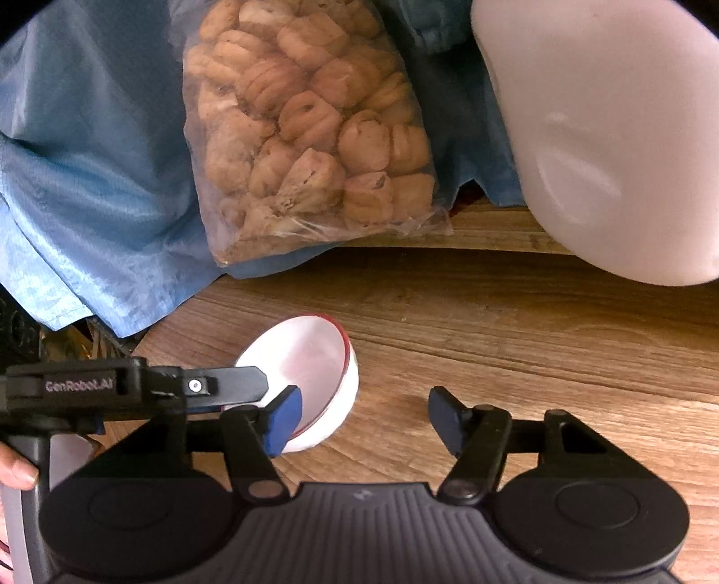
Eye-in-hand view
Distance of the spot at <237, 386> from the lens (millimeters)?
Roughly 167 millimeters from the viewpoint.
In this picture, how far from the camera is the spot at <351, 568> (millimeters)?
That's 37 millimeters.
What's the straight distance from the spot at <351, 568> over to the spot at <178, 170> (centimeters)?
Looks like 38.7 centimeters.
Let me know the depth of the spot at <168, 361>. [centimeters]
About 32.8 centimeters from the camera.
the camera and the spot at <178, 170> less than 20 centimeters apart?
no
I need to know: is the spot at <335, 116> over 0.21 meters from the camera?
no
